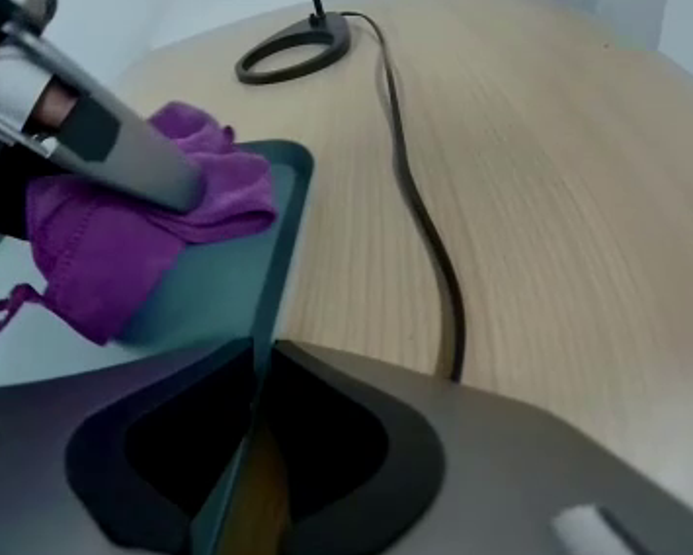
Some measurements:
Input: From the camera's point of view, is the spot at [448, 165] more than 11 centimeters away? True or false?
Output: True.
Input: How much farther off is the cloth at [127, 221] than the spot at [32, 118]? I need it in centimeters.
Output: Approximately 5.6 centimeters.
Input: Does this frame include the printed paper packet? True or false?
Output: False.
